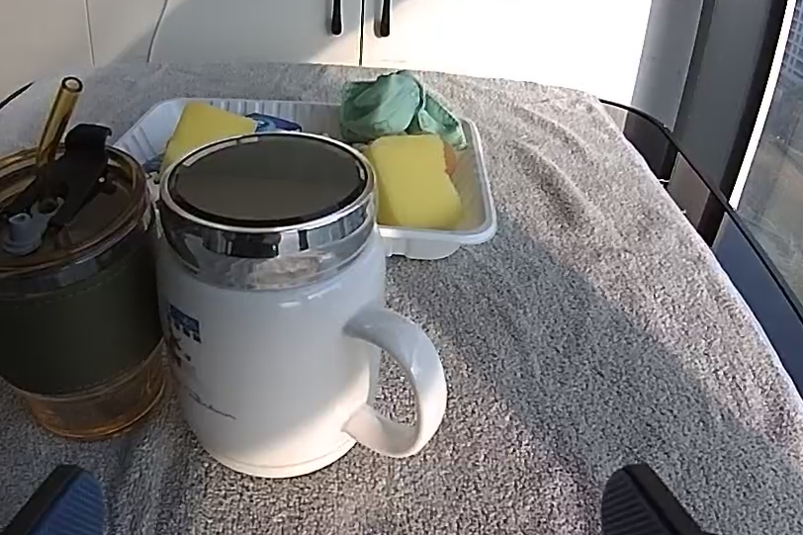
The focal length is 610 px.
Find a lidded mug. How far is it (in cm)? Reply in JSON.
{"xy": [275, 302], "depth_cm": 19.4}
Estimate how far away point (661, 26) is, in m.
0.685
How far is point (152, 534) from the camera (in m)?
0.222
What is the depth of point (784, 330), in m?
0.341
